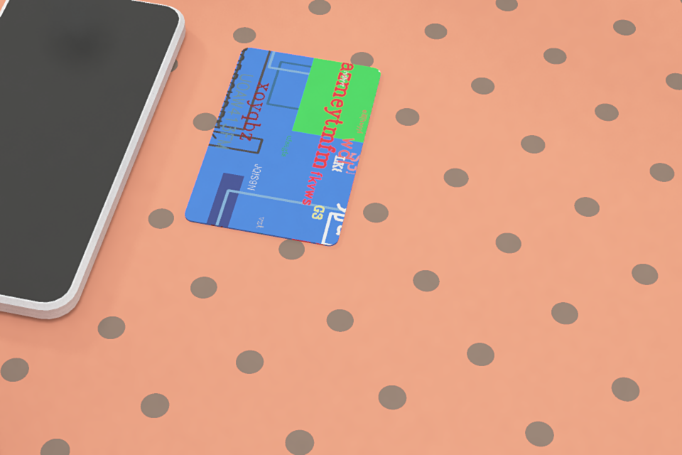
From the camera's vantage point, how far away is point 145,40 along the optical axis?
512 mm

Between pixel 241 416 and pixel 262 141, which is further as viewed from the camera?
pixel 262 141

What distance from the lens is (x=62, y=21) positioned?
517 millimetres

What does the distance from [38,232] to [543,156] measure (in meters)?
0.180

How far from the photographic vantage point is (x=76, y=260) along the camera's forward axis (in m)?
0.448

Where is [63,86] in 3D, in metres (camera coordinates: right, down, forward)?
(-0.101, -0.051, 0.496)

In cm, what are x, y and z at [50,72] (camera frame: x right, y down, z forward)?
(-10.6, -5.7, 50.0)

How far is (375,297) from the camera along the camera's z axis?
17.81 inches

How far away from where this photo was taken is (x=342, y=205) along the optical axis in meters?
0.475

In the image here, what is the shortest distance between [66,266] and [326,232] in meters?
0.088

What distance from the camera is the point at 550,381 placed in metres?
0.434

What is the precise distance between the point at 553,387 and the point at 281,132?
13.8 cm

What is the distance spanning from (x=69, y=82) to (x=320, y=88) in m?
0.091

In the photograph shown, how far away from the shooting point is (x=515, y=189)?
18.99 inches

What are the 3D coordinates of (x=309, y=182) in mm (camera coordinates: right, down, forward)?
(-11, -16, 481)

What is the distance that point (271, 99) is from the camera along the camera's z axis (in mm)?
505

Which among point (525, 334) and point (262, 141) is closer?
point (525, 334)

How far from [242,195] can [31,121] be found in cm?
8.0

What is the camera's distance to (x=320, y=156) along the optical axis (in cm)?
48.8

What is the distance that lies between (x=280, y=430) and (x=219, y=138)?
0.121m
